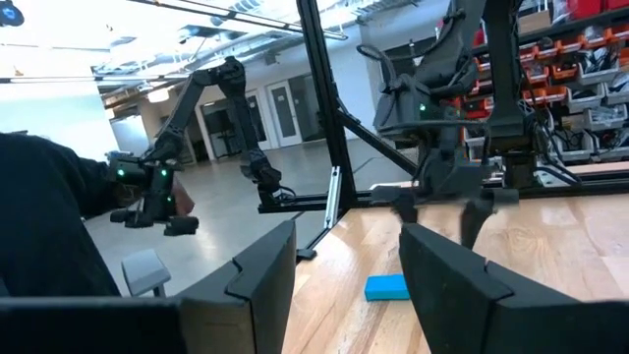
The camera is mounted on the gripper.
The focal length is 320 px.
How far ahead of the fingertips is the blue block @ (385, 286), measured along the gripper's pointing direction? Use cm. Digits only.
23.3
to reach the blue block @ (385, 286) do the jaws go right? Yes or no?
yes
